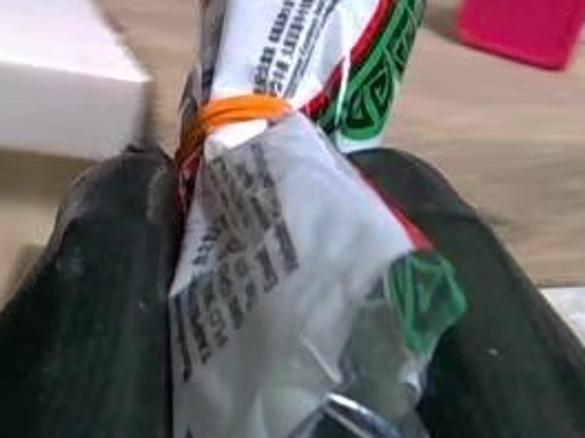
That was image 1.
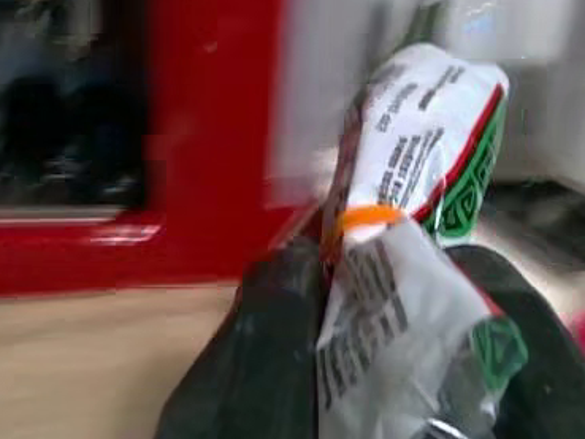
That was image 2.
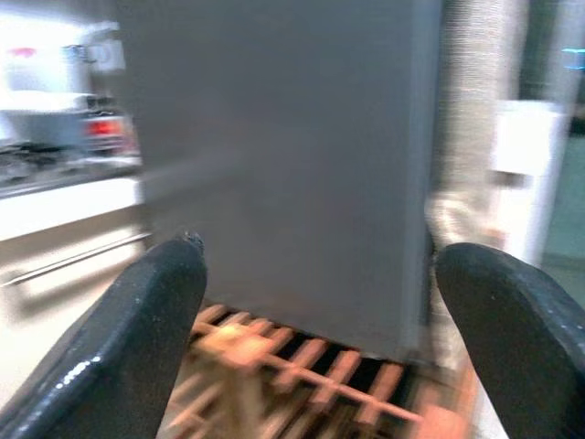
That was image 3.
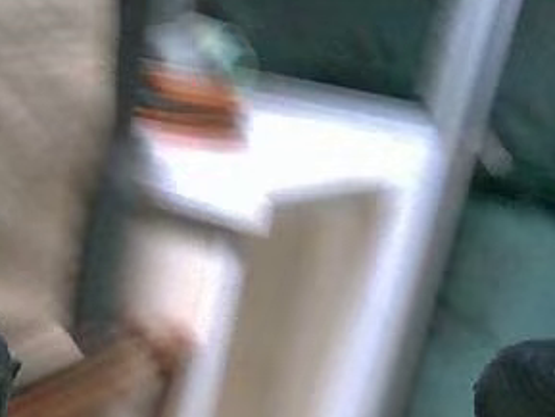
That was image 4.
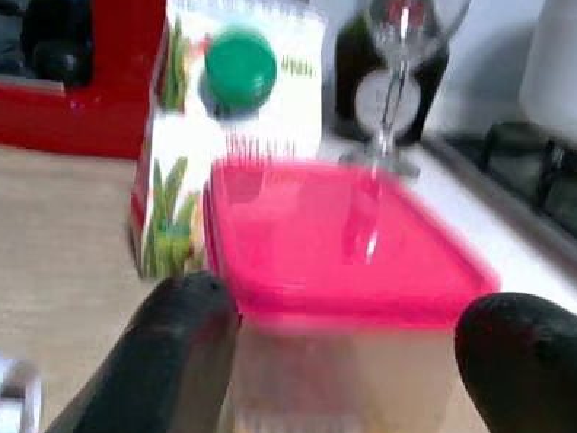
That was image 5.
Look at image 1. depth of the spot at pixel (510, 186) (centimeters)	37
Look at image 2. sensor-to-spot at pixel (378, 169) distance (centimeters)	9
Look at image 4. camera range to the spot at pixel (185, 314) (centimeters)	71
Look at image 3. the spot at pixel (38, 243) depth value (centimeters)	42
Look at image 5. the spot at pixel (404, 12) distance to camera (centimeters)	46
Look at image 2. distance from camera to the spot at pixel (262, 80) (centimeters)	35
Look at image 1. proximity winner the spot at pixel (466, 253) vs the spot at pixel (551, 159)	spot at pixel (466, 253)
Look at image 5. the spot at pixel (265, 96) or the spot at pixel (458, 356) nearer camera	spot at pixel (458, 356)
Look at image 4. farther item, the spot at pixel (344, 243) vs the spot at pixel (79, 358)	spot at pixel (344, 243)
